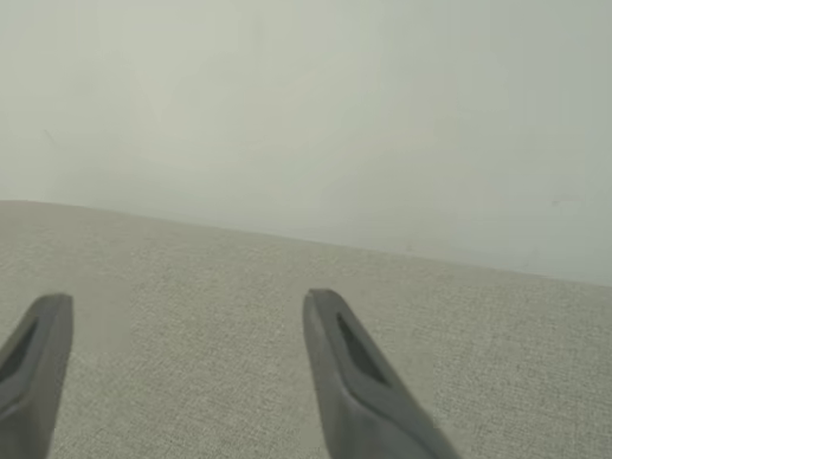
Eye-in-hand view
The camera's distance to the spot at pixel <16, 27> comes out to 0.664m.
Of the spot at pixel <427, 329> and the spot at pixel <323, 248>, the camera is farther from the spot at pixel <323, 248>.
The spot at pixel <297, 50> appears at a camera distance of 0.555m.
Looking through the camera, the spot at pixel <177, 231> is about 0.488m away.
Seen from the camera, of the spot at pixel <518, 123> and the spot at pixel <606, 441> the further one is the spot at pixel <518, 123>.
